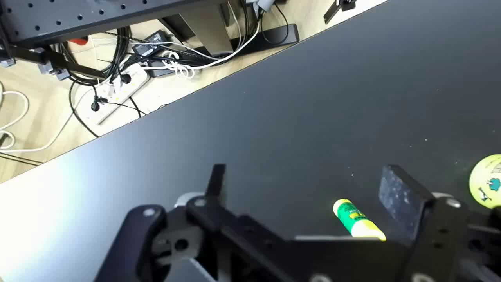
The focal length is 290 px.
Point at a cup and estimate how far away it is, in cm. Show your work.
Position in the image: (487, 181)
Edges: (484, 157), (484, 206)
Apparent span = 206 - 157 = 49 px
True span ≈ 7.4 cm
Distance from the camera = focal length * true span / apparent span = 290 * 7.4 / 49 = 43.8 cm
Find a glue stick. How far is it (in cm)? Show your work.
Position in the image: (358, 219)
Edges: (349, 233), (365, 216)
Apparent span = sqrt((365 - 349)^2 + (233 - 216)^2) = 23 px
True span ≈ 3.0 cm
Distance from the camera = focal length * true span / apparent span = 290 * 3.0 / 23 = 37.8 cm
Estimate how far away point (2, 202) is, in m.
0.444
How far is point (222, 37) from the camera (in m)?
1.075
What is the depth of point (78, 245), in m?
0.453
